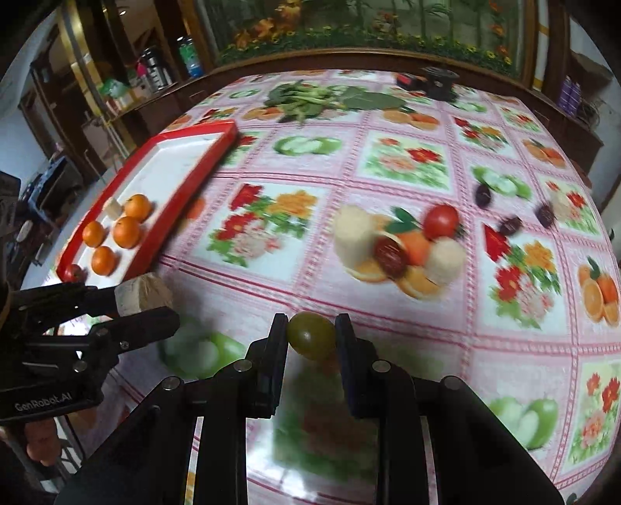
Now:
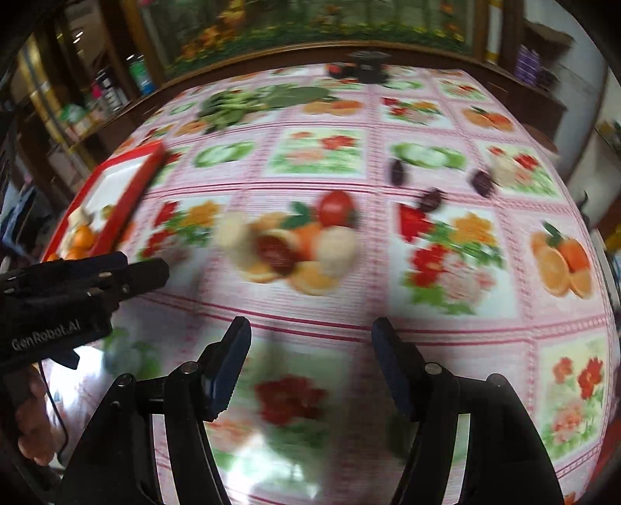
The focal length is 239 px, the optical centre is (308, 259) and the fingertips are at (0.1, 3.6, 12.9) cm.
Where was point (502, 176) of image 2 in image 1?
[559, 211]
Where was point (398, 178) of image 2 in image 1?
[484, 201]
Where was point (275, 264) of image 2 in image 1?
[390, 266]
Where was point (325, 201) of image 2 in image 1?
[432, 212]
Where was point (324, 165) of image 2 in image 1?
[416, 175]
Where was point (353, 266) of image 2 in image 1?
[455, 276]
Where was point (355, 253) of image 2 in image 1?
[460, 265]
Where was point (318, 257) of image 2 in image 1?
[429, 264]
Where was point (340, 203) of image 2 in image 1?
[449, 216]
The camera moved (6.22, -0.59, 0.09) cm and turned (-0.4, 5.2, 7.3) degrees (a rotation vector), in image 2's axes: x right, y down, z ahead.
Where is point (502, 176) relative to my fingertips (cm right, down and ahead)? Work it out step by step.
In image 1: (559, 211)
Lens distortion: too large to triangulate
Depth: about 16.3 cm
Right of the camera: about 18.7 cm
Down from the camera: about -8.0 cm
From the fingertips = (right, down, depth) - fingertips = (18.7, -8.0, 16.3) - (0.1, 3.6, 12.9) = (18.6, -11.6, 3.4) cm
Between the fingers? no
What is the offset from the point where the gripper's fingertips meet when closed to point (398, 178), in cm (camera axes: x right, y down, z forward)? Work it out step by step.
In image 1: (484, 201)
Lens distortion: too large to triangulate
Depth: about 18.4 cm
Right of the camera: about 7.6 cm
Down from the camera: about -6.8 cm
From the fingertips = (right, down, depth) - fingertips = (7.6, -6.8, 18.4) - (0.1, 3.6, 12.9) = (7.5, -10.4, 5.5) cm
Between the fingers? no
